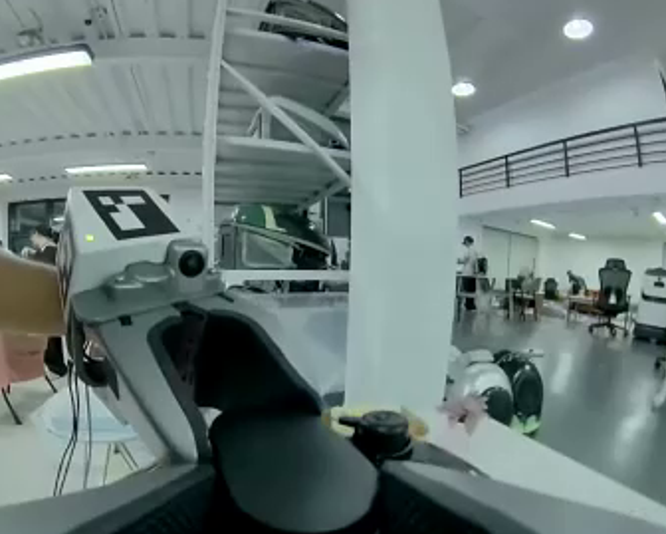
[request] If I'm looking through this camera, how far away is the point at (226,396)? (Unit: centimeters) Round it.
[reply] 18 centimeters.
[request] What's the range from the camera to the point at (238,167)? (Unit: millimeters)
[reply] 1128 millimeters.
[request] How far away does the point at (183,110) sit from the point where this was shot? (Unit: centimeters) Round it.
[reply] 311 centimeters.
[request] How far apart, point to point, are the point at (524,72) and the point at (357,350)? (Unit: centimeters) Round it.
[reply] 706 centimeters.
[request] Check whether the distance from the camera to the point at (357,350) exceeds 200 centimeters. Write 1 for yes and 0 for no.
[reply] 0
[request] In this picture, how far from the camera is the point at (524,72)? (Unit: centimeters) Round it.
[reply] 515 centimeters.
